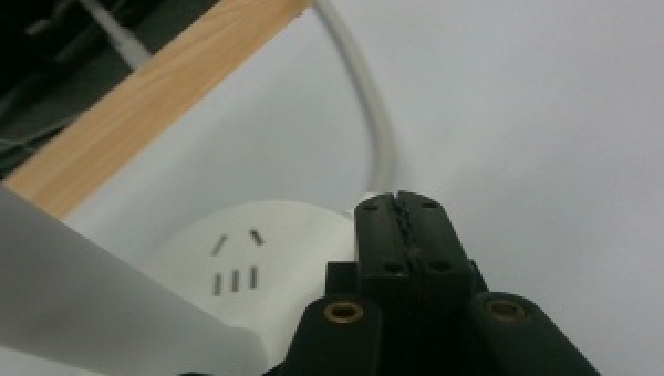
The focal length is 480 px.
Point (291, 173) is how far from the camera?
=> 207 mm
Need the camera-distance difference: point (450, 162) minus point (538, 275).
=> 34 mm
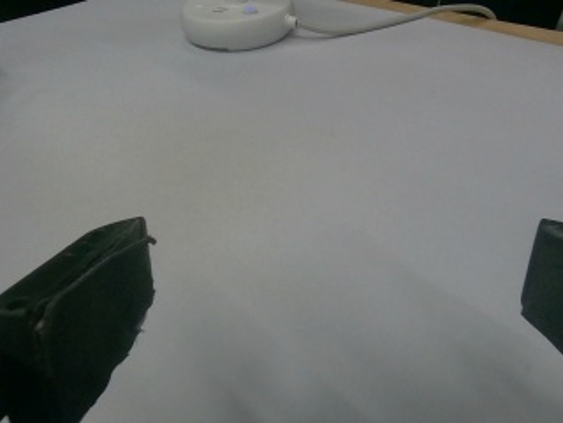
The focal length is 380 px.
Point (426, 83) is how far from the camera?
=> 305 mm
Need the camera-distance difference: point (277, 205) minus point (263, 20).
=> -142 mm
